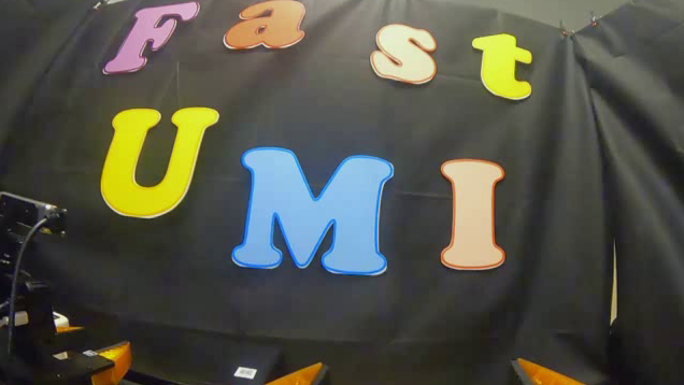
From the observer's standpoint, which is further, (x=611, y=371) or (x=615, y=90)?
(x=615, y=90)

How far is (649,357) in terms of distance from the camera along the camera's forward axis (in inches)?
18.70

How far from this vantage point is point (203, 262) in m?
0.74

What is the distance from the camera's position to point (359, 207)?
77.5cm

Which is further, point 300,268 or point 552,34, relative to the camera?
point 552,34

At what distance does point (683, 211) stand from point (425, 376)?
2.549 feet

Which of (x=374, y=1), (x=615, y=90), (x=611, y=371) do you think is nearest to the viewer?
(x=611, y=371)

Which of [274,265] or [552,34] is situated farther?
[552,34]

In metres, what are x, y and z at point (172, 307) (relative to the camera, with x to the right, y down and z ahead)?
(-0.416, 0.286, 0.710)

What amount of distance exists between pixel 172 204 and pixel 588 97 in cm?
122.0

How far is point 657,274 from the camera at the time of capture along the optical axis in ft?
1.73

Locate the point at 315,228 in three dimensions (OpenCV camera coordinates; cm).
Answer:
(-5.9, 8.9, 75.9)

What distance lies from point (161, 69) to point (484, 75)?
0.94 metres

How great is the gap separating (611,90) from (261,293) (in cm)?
115.3

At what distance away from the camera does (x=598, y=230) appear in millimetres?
719

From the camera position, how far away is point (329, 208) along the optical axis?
77.3cm

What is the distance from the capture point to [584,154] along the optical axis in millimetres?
787

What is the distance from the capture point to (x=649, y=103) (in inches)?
24.92

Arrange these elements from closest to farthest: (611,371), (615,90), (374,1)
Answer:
(611,371)
(615,90)
(374,1)

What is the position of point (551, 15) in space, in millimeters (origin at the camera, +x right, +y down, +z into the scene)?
(805, -882, 1077)

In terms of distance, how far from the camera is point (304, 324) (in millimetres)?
705

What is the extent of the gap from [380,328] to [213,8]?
3.844ft

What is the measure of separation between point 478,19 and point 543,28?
0.915 feet
